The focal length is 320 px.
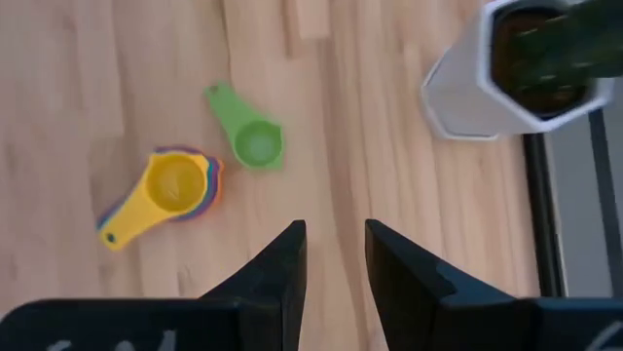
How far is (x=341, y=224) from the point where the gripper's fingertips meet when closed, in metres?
0.309

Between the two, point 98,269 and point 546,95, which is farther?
point 98,269

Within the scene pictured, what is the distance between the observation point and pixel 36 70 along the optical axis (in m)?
0.382

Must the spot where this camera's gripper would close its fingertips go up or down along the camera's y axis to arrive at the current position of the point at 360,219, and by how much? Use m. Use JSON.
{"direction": "down", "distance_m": 0.036}

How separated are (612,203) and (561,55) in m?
0.324

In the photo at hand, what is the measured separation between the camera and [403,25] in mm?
430

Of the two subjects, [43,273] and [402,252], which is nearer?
[402,252]

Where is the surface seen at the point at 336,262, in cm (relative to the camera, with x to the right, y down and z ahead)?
(3.7, 11.0, 41.2)

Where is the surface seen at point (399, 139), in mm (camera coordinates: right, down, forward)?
(123, -52, 425)

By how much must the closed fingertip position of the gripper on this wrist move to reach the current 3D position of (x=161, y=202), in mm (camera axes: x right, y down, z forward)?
(-168, 7, 228)

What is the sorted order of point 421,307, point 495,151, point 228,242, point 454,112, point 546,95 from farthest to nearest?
1. point 495,151
2. point 228,242
3. point 454,112
4. point 546,95
5. point 421,307

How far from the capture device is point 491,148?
43.7 centimetres

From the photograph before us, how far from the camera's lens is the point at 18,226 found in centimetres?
37.5

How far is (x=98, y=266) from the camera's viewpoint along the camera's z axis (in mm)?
383

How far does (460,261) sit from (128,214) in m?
0.417

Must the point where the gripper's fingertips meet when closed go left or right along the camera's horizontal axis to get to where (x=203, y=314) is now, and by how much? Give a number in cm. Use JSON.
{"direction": "left", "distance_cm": 2.2}

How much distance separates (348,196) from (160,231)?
0.243 m

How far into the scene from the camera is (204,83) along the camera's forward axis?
1.316 feet

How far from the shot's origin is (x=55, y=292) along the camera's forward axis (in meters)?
0.378

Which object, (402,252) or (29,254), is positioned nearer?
(402,252)

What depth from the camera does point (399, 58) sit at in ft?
1.404

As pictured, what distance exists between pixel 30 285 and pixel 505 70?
577 mm

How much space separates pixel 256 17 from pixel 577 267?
0.557 metres

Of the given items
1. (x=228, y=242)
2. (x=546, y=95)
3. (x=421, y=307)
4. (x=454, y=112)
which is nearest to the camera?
(x=421, y=307)

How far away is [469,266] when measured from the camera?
1.415 ft

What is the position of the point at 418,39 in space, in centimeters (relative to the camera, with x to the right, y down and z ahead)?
(15.2, -19.1, 43.1)

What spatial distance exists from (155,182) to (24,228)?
19.0cm
